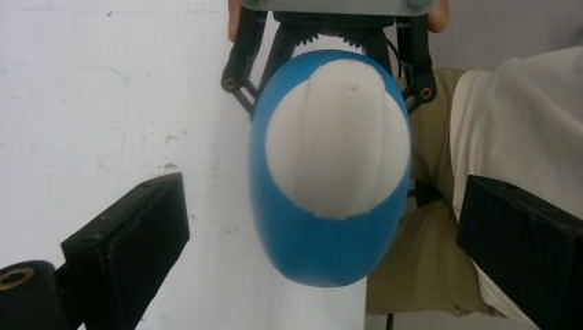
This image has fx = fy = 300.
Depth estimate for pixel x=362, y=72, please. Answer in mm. about 70 millimetres
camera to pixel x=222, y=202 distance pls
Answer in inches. about 14 inches
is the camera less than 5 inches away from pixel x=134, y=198 yep
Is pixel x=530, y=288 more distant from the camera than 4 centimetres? yep
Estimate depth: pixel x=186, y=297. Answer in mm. about 340 millimetres
